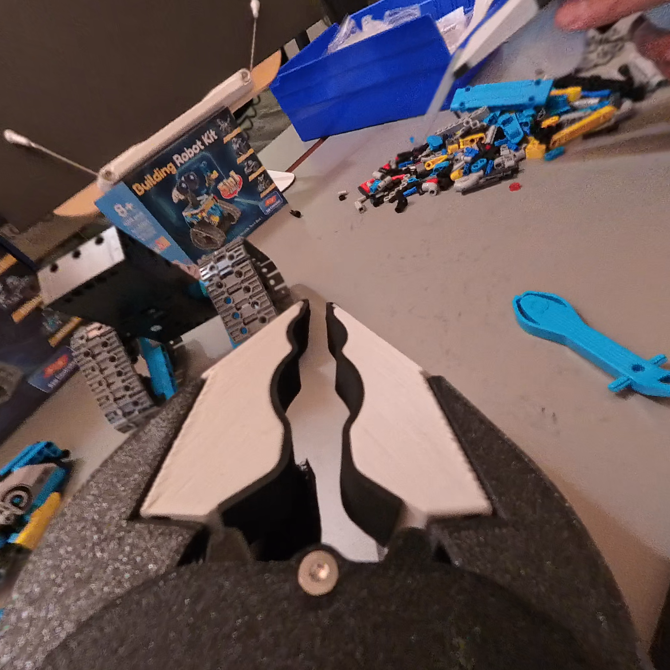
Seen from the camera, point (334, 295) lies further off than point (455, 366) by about 9.2cm.
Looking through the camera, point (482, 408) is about 19.3cm away.
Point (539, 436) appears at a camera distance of 17.4cm.
